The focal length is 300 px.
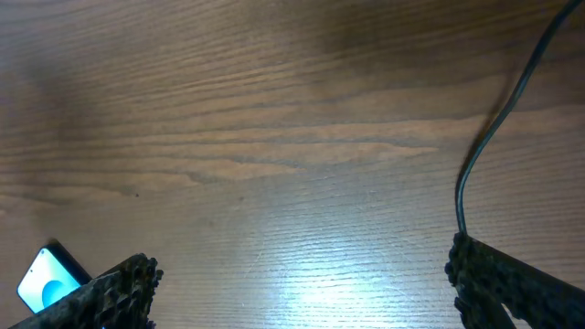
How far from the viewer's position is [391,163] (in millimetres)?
228

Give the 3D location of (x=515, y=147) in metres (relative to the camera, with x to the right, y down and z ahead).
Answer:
(0.160, -0.011, 0.208)

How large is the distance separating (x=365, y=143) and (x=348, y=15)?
10.3 cm

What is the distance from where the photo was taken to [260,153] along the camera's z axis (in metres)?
0.254

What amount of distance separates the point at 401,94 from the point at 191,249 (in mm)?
226

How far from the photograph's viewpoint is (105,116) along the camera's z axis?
11.50 inches

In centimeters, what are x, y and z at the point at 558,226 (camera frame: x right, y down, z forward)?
(18.6, 4.4, 20.3)

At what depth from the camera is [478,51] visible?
0.212m

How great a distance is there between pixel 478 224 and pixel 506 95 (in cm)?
9.4

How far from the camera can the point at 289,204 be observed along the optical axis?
249 mm

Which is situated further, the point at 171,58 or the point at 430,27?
the point at 171,58

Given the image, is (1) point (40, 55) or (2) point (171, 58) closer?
(2) point (171, 58)

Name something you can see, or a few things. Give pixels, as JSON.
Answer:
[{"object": "charger cable", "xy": [494, 128]}]

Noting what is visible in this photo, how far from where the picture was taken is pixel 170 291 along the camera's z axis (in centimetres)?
28.1

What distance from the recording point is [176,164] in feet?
0.900

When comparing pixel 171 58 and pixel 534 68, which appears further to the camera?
pixel 171 58

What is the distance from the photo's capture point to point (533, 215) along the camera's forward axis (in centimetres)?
20.7

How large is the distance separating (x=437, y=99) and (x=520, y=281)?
0.177m
